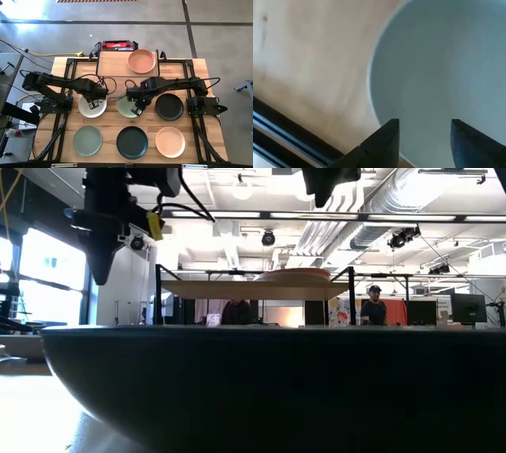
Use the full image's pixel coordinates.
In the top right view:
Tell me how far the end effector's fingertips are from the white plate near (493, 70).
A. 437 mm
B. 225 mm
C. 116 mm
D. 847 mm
C.
